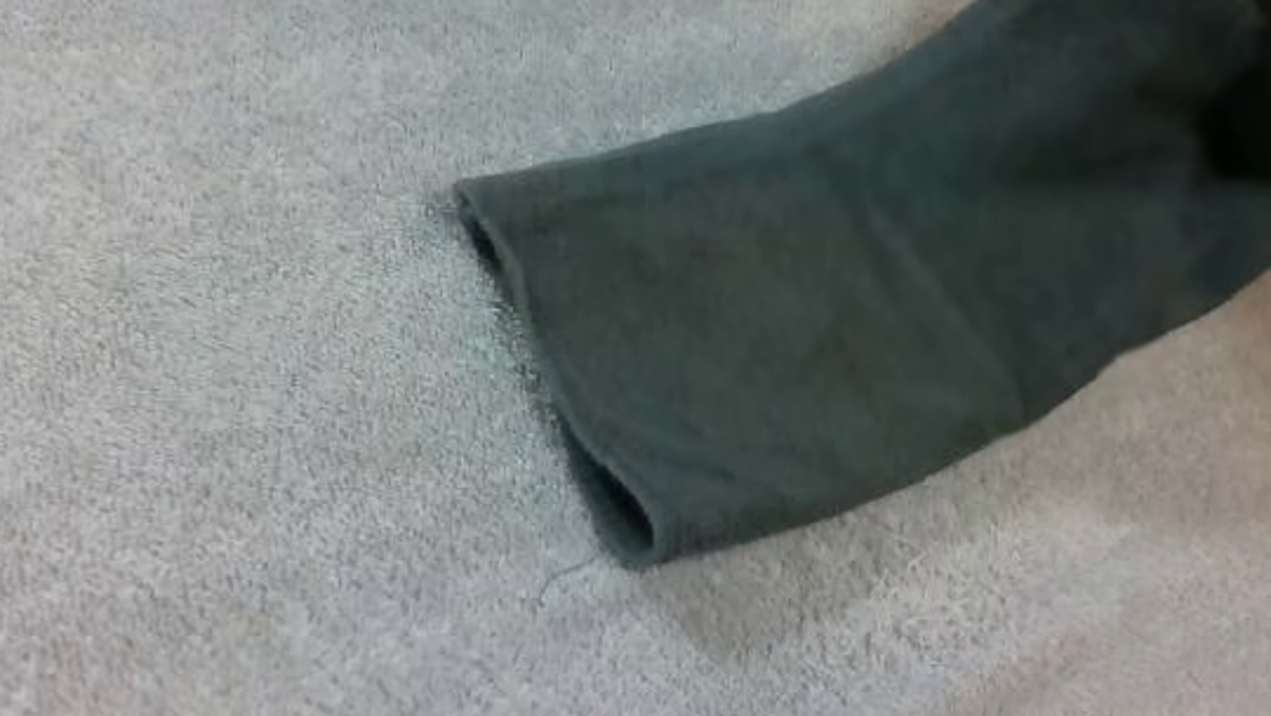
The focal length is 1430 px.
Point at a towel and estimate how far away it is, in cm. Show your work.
Pixel: (792, 307)
Edges: (844, 86), (997, 435)
Span in pixels = √((997 - 844)² + (435 - 86)²) = 381 px
Real span ≈ 12.3 cm
Depth = focal length · real span / span in pixels = 1430 · 12.3 / 381 = 46.2 cm
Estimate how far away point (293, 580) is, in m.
0.316
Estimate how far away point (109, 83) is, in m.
0.330
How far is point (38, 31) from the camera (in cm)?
32.4
